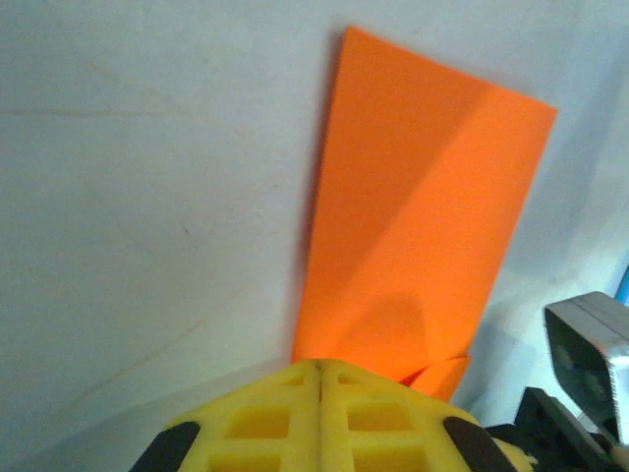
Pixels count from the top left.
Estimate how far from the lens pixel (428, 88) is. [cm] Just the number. 10.0
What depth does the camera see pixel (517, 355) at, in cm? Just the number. 22.7
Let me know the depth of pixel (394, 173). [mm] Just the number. 103
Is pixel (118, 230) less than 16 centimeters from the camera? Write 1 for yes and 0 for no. 1
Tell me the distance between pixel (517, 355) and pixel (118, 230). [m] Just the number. 0.234
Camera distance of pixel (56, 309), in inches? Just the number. 2.4
